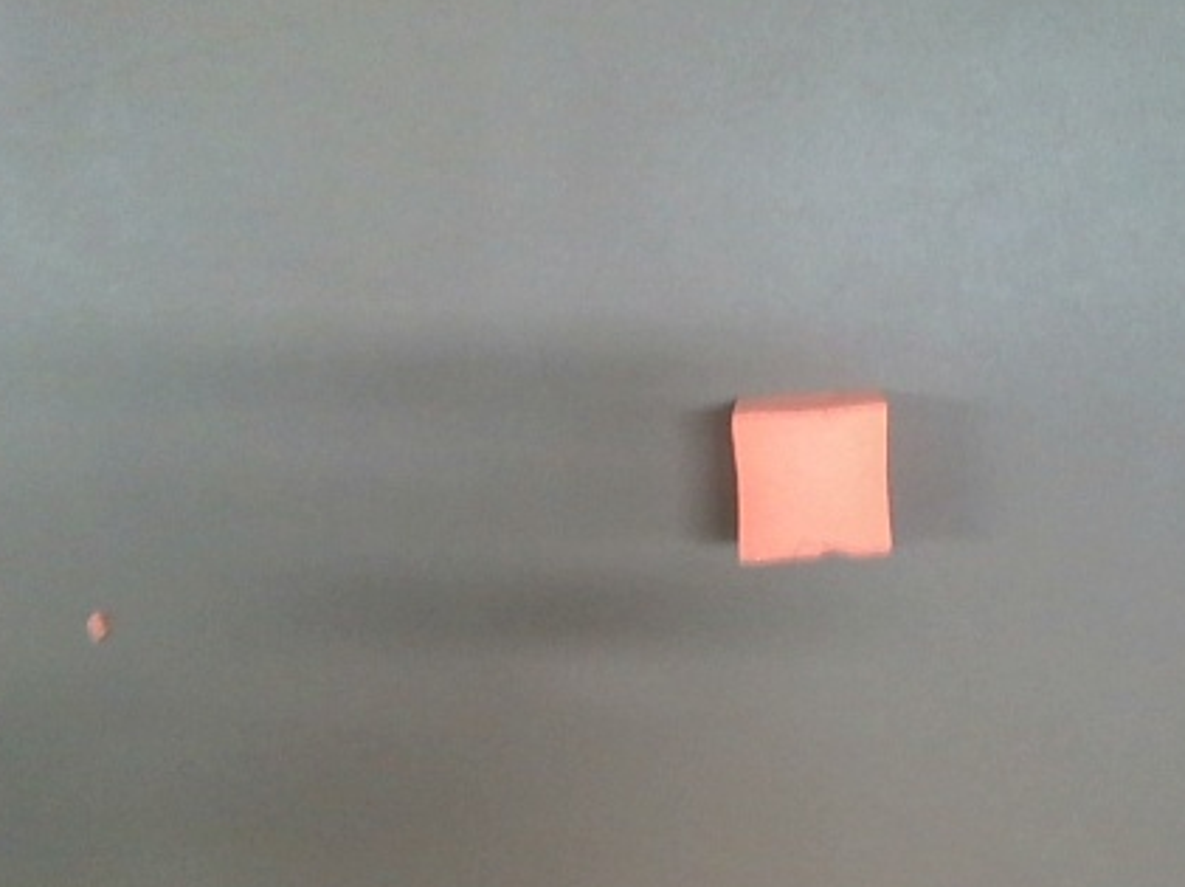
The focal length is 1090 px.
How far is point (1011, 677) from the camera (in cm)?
51.6
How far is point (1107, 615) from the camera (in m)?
0.51
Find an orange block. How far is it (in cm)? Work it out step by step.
Location: (812, 480)
Edge pixels: (808, 402), (816, 559)
Size in the image = sqrt((816 - 808)**2 + (559 - 402)**2) = 157 px
Real size ~ 6.4 cm
Depth = focal length * real size / size in the image = 1090 * 6.4 / 157 = 44.4 cm
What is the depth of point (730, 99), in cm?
44.8
